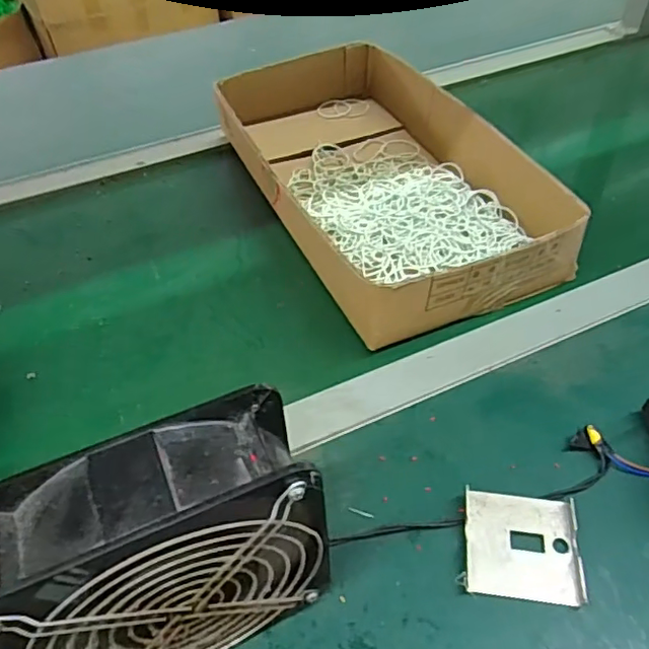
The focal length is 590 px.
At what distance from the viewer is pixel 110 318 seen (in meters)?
0.550

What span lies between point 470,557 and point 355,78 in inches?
25.82

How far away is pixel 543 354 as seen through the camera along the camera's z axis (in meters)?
0.488

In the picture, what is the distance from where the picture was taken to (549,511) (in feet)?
1.263

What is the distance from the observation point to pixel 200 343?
0.522 metres

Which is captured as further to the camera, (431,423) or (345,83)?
(345,83)

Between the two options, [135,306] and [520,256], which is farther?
[135,306]

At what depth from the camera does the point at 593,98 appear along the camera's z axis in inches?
32.95

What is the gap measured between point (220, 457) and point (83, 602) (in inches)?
3.05

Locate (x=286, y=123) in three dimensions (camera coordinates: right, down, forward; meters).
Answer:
(-0.050, -0.265, 0.780)

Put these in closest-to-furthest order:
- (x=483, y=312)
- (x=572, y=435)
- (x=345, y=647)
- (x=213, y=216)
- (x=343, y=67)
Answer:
(x=345, y=647) → (x=572, y=435) → (x=483, y=312) → (x=213, y=216) → (x=343, y=67)

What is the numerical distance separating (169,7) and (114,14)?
0.194 meters

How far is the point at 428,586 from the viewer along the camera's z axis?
35.7cm

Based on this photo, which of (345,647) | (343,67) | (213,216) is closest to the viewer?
(345,647)

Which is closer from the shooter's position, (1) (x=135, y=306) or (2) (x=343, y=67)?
(1) (x=135, y=306)

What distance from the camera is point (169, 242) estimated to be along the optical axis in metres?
0.629

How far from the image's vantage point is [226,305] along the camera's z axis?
551 mm

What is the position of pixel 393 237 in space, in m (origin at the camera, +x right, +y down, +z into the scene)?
(0.068, -0.085, 0.580)

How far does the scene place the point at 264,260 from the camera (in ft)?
1.959

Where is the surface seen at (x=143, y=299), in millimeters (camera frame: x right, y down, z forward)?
(-173, -24, 568)

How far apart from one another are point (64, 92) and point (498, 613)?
95.6cm

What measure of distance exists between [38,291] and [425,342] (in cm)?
37.6

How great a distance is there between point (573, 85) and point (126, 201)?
663mm
